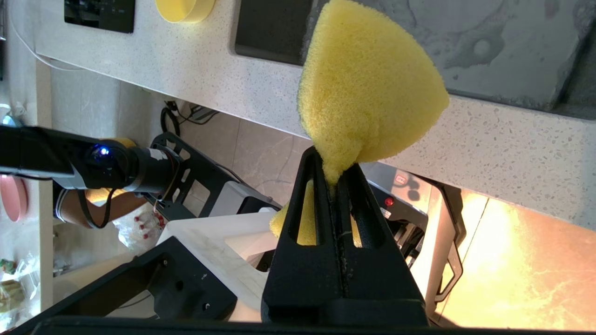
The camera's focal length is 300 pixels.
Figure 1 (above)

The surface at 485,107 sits 32.9 centimetres from the camera.
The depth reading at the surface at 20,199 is 108.6 centimetres.
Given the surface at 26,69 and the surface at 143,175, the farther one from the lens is the surface at 26,69.
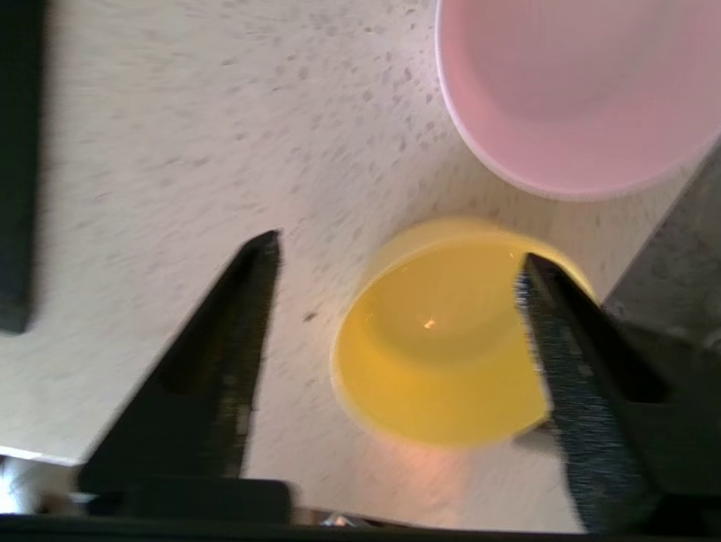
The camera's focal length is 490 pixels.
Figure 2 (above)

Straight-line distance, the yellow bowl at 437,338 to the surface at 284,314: 8.0 centimetres.
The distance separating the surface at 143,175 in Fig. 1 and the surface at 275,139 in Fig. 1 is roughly 102.7 centimetres.
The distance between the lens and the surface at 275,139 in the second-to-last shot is 154.8 centimetres.
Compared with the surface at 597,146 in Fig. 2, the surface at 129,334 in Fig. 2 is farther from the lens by 5.1 centimetres.
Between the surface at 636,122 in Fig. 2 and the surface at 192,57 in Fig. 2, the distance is 18.0 centimetres.
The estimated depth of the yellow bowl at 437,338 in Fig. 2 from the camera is 25.4 centimetres.
